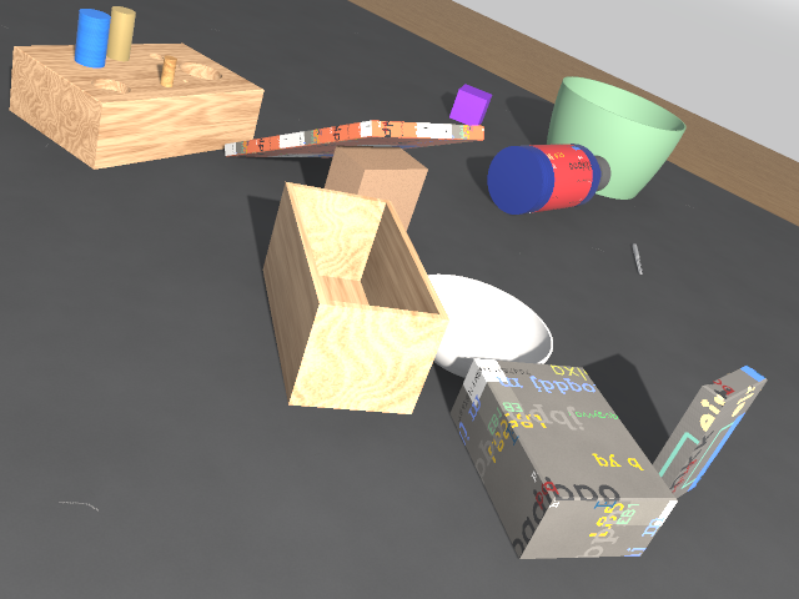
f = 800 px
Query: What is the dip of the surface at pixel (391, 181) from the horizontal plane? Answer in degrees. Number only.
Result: 90
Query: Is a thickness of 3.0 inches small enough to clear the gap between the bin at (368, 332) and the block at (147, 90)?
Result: Yes
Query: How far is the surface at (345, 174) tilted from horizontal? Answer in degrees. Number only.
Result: 90
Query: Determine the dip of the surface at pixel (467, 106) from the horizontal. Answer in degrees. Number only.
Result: 90
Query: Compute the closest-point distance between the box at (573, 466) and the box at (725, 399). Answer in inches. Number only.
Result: 0.6
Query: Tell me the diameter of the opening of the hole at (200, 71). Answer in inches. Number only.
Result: 1.1
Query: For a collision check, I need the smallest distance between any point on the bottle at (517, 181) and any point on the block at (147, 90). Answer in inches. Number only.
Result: 6.9
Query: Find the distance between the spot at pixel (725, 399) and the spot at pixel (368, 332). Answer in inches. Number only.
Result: 5.7
